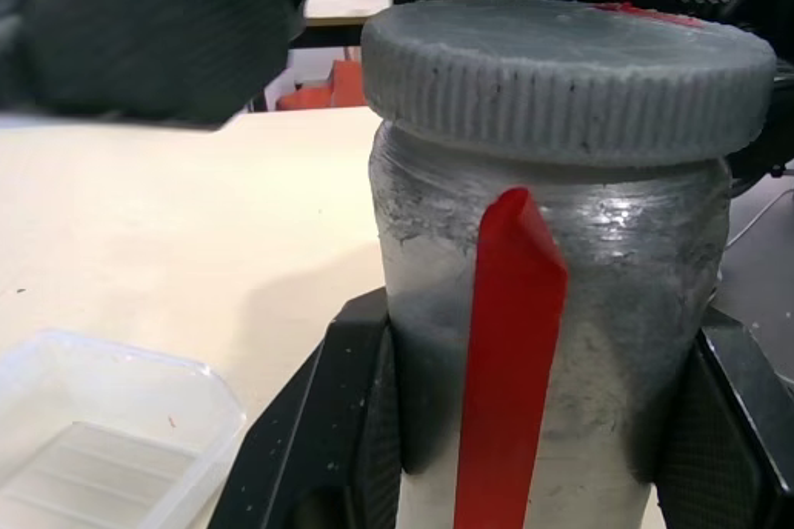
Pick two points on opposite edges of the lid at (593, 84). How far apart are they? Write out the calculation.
Physical size: about 4.4 cm
Edge pixels: (363, 68), (768, 97)
Size in the image = sqrt((768 - 363)^2 + (97 - 68)^2) = 406 px
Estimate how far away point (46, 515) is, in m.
0.231
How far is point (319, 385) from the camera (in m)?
0.068
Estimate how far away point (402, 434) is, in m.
0.082
